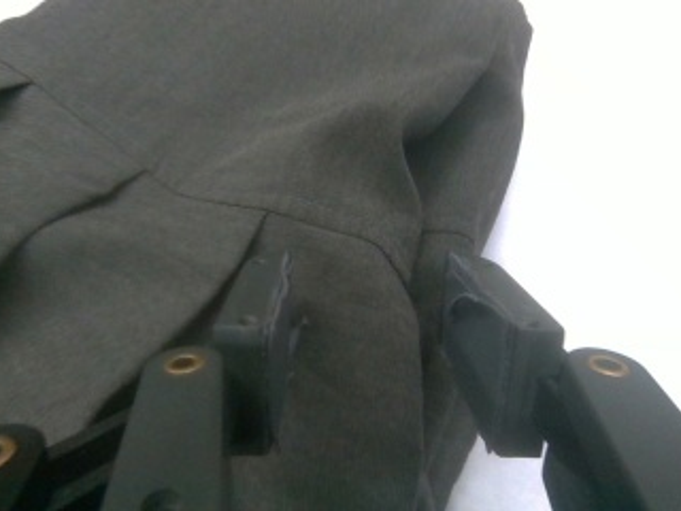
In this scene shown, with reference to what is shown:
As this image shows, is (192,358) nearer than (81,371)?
Yes

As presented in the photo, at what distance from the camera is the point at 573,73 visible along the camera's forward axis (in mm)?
215

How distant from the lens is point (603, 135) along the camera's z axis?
0.201 metres

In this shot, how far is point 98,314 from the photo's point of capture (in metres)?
0.130

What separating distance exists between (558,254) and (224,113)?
0.139 m

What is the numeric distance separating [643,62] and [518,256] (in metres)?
0.115

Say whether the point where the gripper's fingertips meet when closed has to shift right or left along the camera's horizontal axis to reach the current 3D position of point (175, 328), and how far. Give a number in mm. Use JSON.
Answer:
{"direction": "left", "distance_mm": 50}

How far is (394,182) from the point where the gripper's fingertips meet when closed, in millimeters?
42

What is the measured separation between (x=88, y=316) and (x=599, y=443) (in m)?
0.127

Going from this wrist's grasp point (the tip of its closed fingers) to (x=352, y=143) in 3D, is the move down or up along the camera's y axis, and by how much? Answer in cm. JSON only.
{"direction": "up", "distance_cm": 4.1}

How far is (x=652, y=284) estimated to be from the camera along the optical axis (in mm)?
176

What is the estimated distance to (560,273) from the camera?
18.1 centimetres

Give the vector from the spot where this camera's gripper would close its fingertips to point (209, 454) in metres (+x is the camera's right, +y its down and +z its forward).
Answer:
(-0.020, 0.016, -0.061)

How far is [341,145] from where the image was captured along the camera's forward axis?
0.472ft

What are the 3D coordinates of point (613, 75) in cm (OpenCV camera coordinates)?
(12.4, -8.1, 21.2)

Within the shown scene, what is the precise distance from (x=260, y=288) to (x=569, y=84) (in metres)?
0.194

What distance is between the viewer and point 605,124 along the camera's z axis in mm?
203

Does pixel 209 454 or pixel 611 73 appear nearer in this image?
pixel 209 454

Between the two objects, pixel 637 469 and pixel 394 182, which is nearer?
pixel 637 469

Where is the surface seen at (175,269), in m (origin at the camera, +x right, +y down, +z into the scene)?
(-0.049, 0.004, 0.135)

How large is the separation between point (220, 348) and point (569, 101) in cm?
20.1

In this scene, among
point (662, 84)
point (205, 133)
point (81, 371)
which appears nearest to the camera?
point (81, 371)

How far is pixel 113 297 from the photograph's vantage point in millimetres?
133

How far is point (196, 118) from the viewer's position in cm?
17.0

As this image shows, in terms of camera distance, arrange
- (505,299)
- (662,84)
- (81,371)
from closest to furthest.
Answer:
(505,299) < (81,371) < (662,84)

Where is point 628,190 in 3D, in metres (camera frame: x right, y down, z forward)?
(0.117, -0.026, 0.190)

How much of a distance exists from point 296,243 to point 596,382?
8.2 cm
